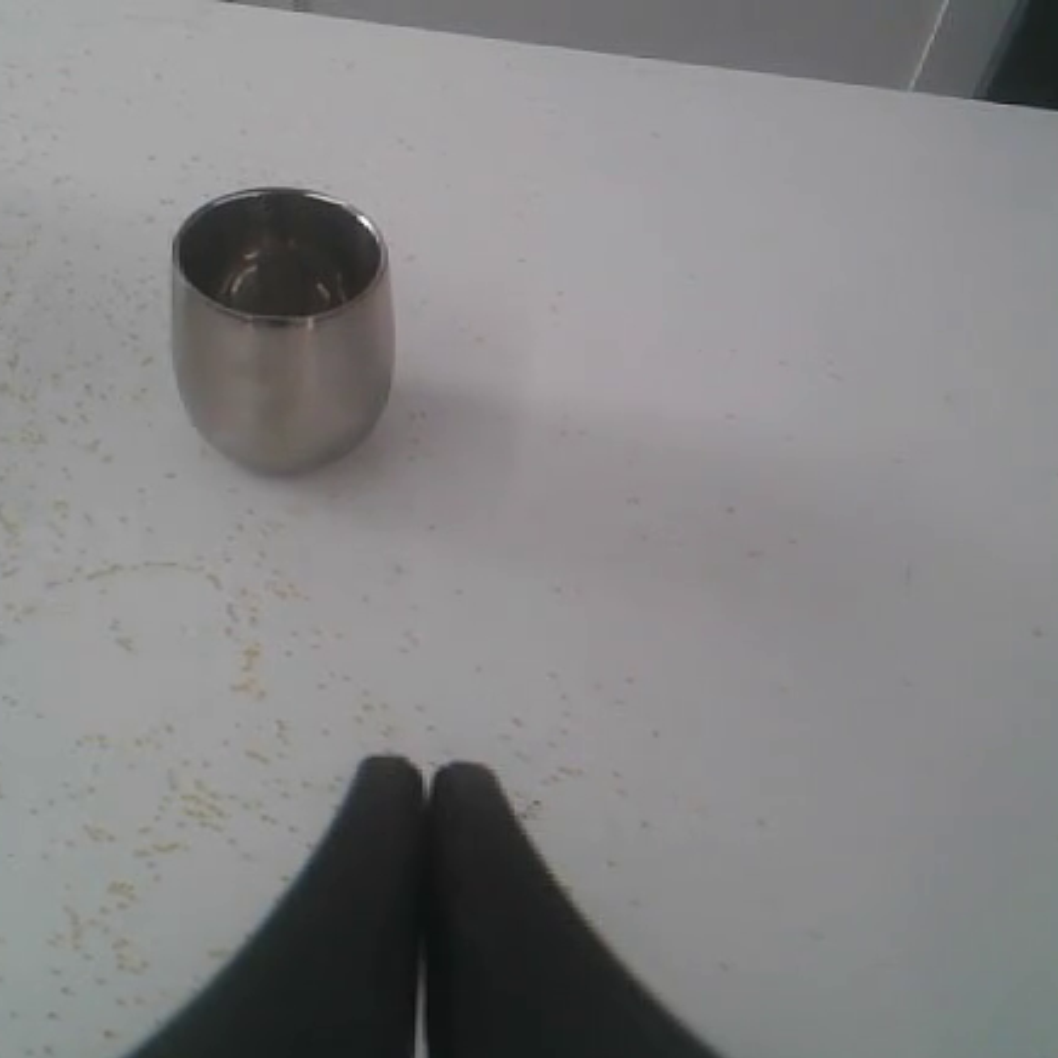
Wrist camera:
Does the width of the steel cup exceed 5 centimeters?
yes
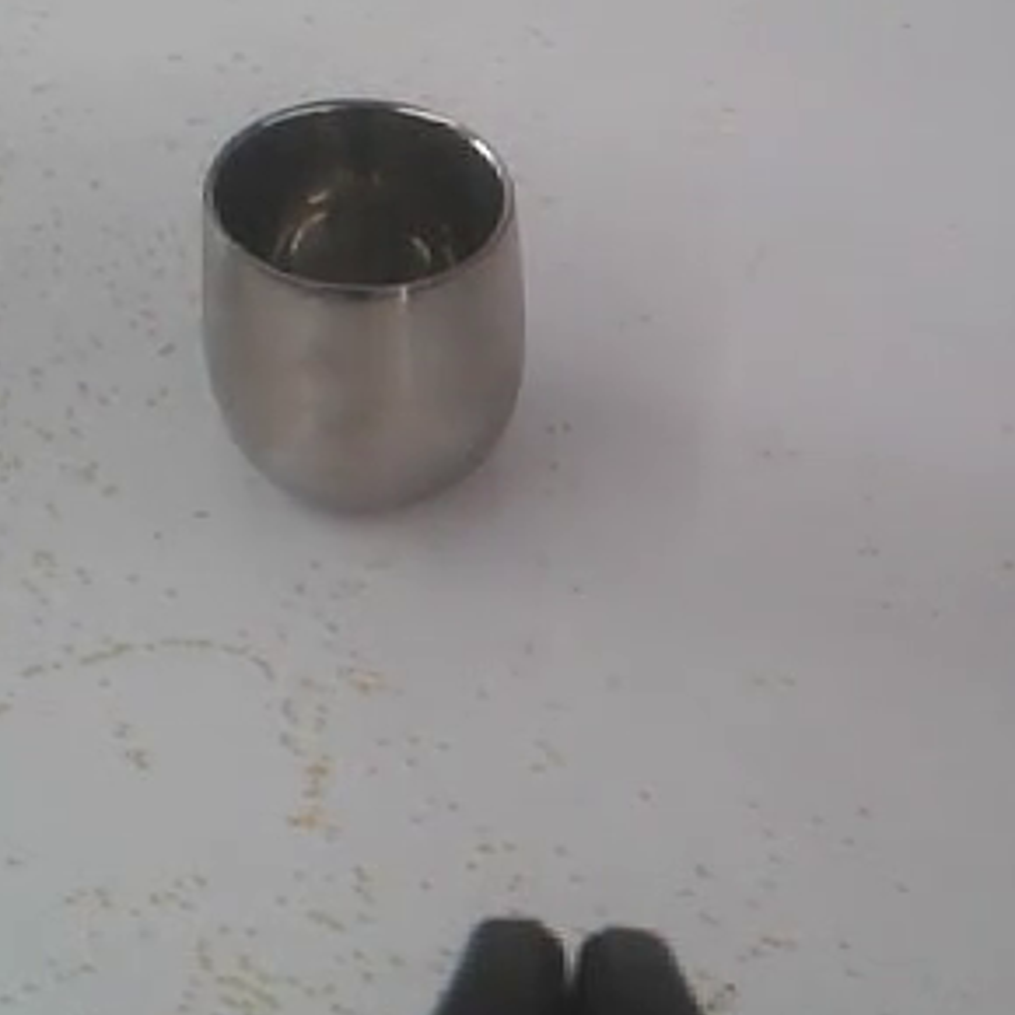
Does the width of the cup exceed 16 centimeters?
no
